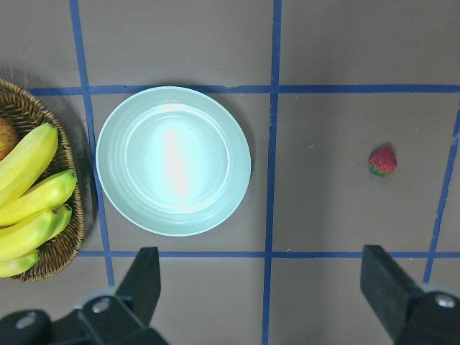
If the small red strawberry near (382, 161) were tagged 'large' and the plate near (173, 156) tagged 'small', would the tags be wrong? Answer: yes
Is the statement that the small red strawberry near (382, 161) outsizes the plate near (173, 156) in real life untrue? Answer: yes
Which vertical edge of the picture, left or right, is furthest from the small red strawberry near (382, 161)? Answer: left
